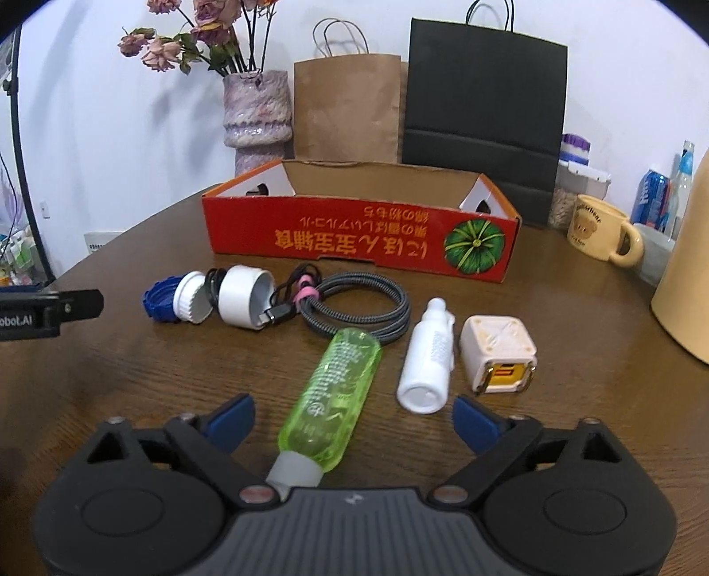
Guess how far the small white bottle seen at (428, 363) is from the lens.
Roughly 7.3 in.
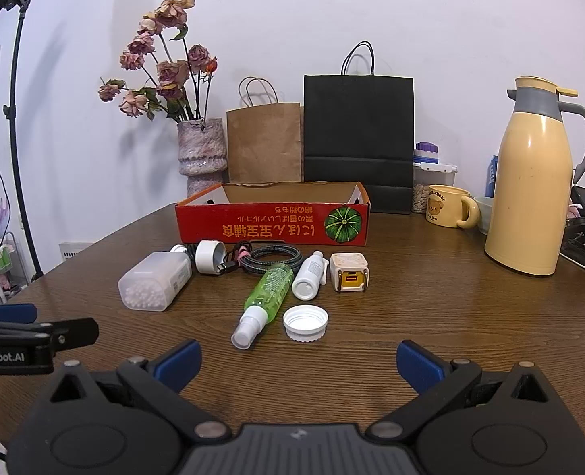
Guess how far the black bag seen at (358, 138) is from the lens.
Roughly 25.9 in.
